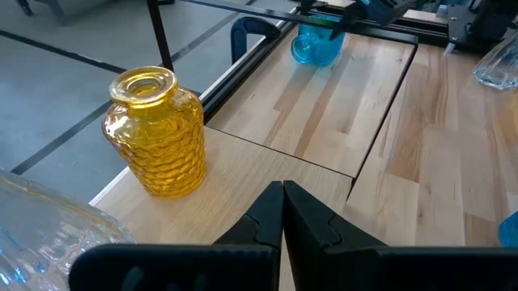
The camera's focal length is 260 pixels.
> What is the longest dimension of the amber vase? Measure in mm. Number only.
109
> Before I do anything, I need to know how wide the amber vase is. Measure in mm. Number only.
72
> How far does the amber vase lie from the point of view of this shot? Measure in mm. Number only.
183
